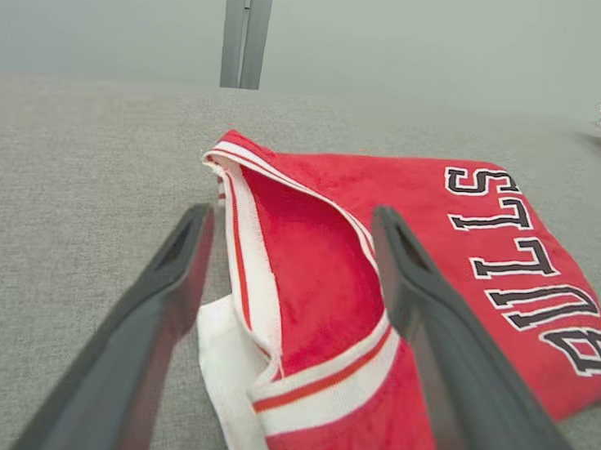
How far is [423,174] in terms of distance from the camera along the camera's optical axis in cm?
26.3

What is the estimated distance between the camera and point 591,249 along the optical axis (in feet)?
1.059

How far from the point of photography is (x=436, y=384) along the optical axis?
7.2cm

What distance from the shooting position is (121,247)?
0.223 m

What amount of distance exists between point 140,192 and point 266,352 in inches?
5.63

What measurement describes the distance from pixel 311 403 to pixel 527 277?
0.168 m

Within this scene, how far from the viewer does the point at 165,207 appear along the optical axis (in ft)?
0.830

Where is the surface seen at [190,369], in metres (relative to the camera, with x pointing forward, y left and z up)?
(0.185, 0.050, -0.066)

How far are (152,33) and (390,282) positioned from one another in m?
0.704

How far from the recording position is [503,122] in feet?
1.689

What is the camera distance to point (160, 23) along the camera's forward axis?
636mm

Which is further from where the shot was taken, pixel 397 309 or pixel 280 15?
pixel 280 15

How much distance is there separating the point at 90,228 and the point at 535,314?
9.85 inches

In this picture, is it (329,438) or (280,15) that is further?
(280,15)

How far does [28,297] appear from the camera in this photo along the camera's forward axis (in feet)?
0.619

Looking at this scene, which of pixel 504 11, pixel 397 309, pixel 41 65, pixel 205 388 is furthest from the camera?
pixel 504 11

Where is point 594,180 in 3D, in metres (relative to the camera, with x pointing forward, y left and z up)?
(0.428, -0.311, 0.047)

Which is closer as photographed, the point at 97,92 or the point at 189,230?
the point at 189,230

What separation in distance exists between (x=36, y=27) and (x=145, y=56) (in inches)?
6.81

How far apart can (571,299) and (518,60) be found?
85.2cm

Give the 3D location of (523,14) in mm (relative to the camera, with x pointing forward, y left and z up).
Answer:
(815, -468, 442)

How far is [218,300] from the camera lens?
0.667ft

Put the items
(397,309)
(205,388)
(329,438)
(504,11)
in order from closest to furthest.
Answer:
1. (397,309)
2. (329,438)
3. (205,388)
4. (504,11)
